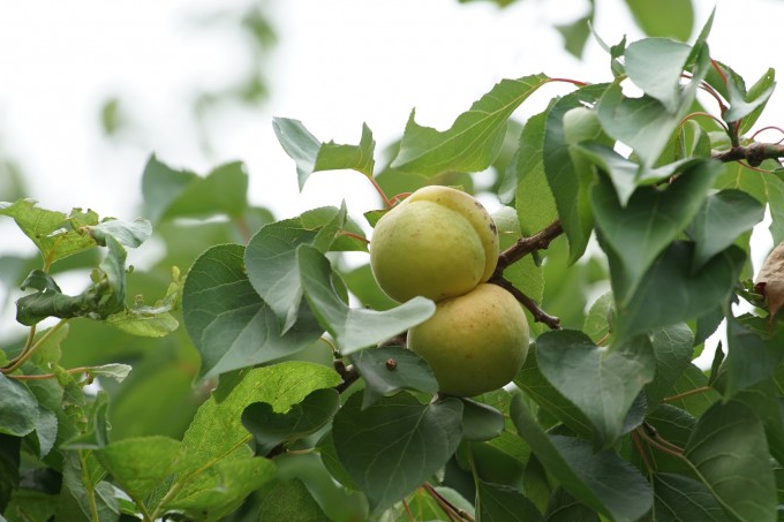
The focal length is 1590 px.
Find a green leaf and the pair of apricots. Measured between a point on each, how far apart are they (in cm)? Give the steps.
Green leaf: pixel (570, 171), depth ≈ 50.8 cm
Pair of apricots: pixel (458, 287), depth ≈ 53.9 cm
Difference in the image plane ≈ 5.1 cm
Depth difference = 53.9 - 50.8 = 3.1 cm
Distance = √(difference in the image plane² + depth difference²) = √(5.1² + 3.1²) = 6.0 cm
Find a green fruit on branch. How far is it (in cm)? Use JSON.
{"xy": [434, 246], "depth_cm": 53.2}
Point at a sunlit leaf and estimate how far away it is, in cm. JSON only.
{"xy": [465, 133], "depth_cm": 59.9}
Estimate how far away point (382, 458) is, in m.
0.507
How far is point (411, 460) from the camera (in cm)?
50.3
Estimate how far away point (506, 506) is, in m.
0.544
